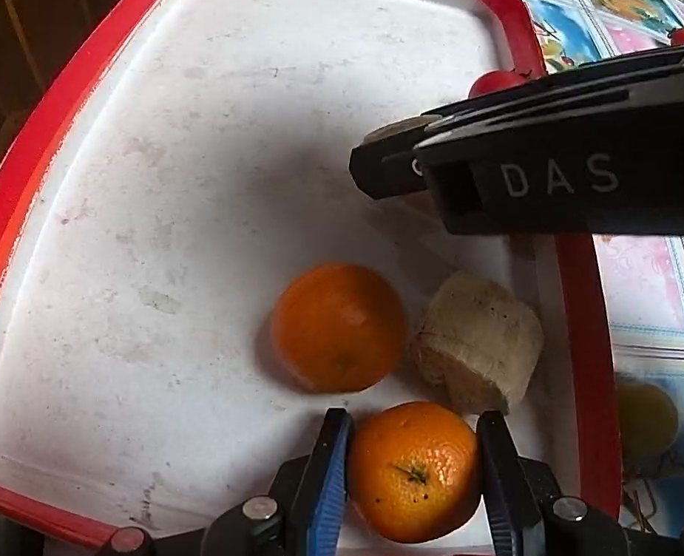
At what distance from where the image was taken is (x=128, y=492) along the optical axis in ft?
0.369

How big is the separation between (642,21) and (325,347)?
15.84 inches

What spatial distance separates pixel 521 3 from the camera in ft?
0.701

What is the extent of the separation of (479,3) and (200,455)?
11.14 inches

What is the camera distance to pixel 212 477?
0.386ft

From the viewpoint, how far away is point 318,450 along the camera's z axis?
0.098 meters

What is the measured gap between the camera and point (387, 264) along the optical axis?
0.506 feet

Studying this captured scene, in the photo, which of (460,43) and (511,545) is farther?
(460,43)

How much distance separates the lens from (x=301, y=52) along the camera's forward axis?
204mm

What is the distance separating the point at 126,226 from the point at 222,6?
151 millimetres

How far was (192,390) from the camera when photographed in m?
0.128

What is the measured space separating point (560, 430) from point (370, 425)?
68 millimetres

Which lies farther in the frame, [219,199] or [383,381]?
[219,199]

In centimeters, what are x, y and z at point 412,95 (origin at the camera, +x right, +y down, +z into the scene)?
(3.0, -8.4, 19.7)

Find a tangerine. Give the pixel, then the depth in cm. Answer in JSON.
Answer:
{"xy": [415, 472], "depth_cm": 9.6}

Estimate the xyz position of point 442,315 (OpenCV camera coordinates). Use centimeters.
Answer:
(2.7, 1.0, 12.0)

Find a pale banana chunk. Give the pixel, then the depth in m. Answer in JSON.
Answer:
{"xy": [482, 350], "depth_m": 0.111}

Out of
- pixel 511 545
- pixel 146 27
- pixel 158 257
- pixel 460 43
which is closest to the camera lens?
pixel 511 545

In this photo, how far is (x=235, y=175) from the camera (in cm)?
16.5
